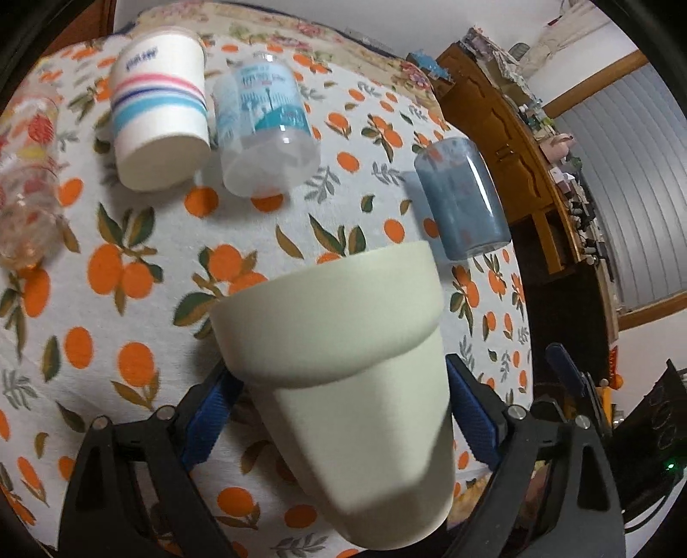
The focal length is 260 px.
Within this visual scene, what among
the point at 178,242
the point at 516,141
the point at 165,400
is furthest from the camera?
the point at 516,141

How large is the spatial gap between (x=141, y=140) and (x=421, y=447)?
0.546ft

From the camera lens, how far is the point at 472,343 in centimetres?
22.2

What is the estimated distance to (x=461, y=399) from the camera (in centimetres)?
8.6

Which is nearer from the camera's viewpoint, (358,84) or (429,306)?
(429,306)

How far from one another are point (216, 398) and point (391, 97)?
356 mm

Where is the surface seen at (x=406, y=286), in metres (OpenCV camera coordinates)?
(0.018, 0.000, 0.073)

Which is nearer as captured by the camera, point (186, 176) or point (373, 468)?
point (373, 468)

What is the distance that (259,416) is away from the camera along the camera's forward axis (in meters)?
0.122

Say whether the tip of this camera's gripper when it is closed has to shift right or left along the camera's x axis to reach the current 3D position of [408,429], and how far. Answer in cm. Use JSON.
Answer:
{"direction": "right", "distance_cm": 2.2}

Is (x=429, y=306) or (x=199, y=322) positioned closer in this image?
(x=429, y=306)

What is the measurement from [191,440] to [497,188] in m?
1.576

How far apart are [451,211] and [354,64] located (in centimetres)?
98.8

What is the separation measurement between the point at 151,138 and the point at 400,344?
127mm

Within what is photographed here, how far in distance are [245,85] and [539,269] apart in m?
1.537

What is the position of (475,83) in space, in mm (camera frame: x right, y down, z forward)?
(896, -1347, 1205)

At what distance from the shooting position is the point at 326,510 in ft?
0.272

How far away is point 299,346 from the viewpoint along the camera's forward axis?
0.213ft

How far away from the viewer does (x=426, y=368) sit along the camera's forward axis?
8.0cm

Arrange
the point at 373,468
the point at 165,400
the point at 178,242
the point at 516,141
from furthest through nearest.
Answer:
the point at 516,141 → the point at 178,242 → the point at 165,400 → the point at 373,468

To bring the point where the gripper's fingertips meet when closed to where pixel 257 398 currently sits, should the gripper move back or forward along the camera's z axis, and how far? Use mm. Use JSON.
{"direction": "back", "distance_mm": 45}

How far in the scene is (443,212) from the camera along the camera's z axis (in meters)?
0.204

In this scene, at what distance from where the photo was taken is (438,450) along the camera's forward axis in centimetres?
8.2

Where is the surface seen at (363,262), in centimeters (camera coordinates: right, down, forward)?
(0.6, -0.6, 6.8)

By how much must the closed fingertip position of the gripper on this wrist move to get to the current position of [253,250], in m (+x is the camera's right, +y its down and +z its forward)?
(-0.050, -0.055, 0.013)

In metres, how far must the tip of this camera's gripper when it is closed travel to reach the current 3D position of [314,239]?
0.075

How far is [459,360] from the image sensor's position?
0.104 meters
